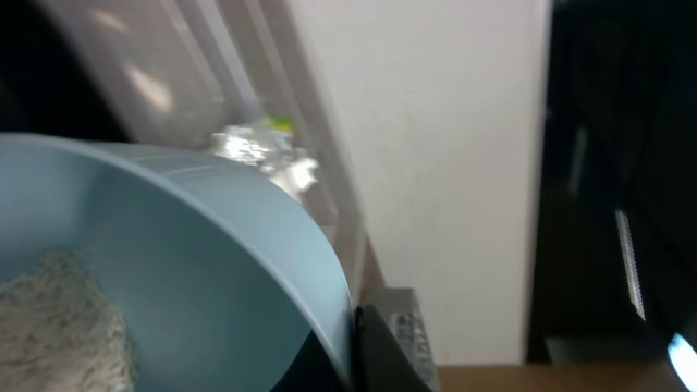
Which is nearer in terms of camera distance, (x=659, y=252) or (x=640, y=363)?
(x=659, y=252)

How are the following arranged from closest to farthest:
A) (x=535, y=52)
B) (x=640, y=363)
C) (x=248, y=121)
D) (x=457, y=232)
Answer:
(x=248, y=121) < (x=535, y=52) < (x=457, y=232) < (x=640, y=363)

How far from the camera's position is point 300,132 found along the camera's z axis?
1.113 ft

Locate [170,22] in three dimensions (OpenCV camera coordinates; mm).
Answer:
(-145, -140, 281)

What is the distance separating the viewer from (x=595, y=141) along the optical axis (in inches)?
26.06

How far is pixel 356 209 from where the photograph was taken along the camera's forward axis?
396 millimetres

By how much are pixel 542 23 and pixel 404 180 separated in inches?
13.79

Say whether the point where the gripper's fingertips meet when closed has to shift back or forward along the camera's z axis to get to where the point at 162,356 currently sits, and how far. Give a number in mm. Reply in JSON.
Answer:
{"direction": "forward", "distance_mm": 44}

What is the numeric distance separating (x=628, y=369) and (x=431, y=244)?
0.827m

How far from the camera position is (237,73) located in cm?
30.9

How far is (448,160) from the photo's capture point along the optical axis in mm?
685

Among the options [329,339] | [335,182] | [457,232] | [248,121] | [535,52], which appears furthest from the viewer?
[457,232]

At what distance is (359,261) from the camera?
36.1 cm

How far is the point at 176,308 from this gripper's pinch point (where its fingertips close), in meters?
0.081

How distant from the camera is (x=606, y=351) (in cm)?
112.2

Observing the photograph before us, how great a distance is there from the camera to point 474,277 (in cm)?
90.5

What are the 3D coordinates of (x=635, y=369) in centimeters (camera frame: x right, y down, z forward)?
(87.5, 53.4, 107.8)

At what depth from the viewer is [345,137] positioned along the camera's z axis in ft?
2.201

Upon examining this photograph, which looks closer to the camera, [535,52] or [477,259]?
[535,52]

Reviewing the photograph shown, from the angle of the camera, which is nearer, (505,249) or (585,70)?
(585,70)

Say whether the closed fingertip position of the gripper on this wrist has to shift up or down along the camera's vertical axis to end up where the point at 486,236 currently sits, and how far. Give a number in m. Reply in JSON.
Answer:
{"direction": "down", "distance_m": 0.059}

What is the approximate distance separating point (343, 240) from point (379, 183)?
36.8 centimetres

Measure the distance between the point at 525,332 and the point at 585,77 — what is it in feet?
2.552

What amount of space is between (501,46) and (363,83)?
0.733 ft

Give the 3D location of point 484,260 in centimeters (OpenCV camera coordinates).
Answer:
(32.4, 15.7, 86.2)

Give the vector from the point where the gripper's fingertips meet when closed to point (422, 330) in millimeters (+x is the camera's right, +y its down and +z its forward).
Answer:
(169, 285, 744)

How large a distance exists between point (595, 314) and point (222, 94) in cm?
116.5
